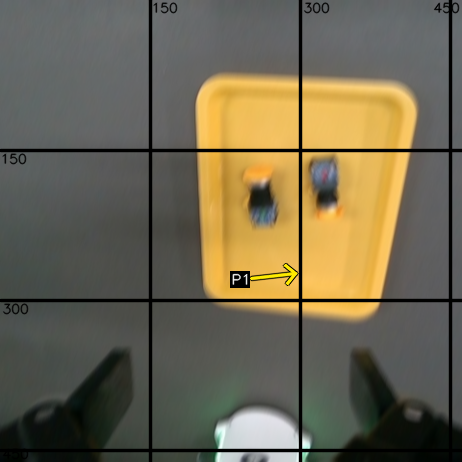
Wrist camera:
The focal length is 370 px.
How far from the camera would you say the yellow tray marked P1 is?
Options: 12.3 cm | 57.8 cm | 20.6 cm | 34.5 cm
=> 57.8 cm
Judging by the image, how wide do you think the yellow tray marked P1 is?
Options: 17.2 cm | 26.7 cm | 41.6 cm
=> 26.7 cm
